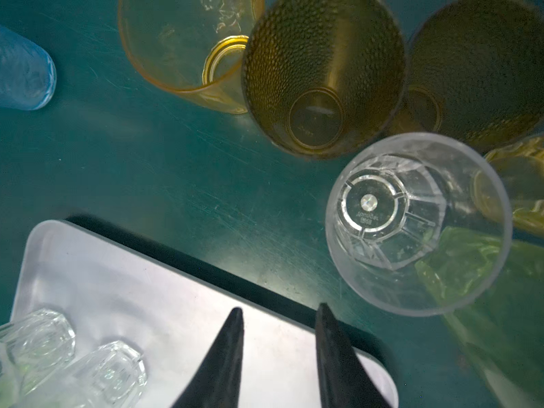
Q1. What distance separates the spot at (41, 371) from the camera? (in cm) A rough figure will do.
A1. Around 23 cm.

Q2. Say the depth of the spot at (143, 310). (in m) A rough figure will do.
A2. I'd say 0.24 m.

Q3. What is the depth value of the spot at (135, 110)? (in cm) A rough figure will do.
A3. About 22 cm.

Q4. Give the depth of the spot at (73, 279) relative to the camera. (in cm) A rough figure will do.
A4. I'd say 25 cm.

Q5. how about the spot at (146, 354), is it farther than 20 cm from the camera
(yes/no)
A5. Yes

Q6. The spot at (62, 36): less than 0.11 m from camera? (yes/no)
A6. No

